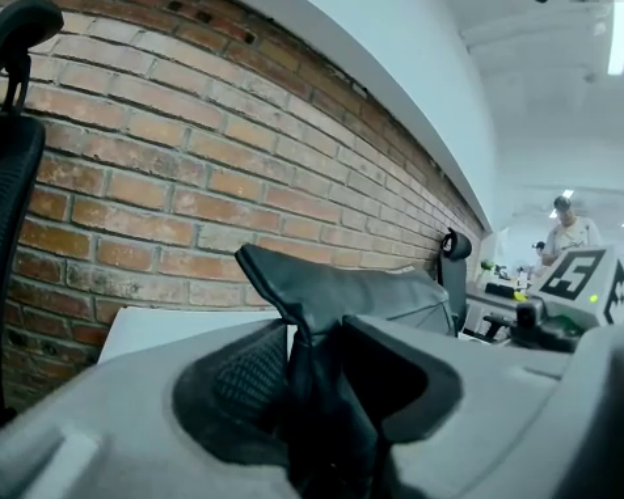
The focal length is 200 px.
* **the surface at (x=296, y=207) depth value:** 465 millimetres
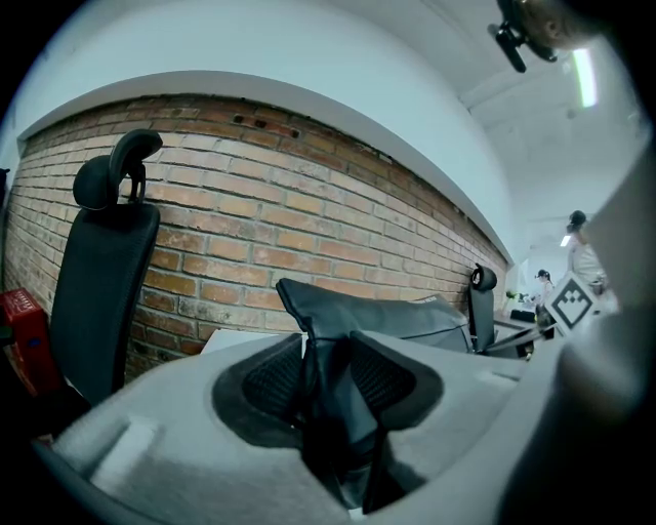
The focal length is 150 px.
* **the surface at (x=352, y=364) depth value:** 92 millimetres
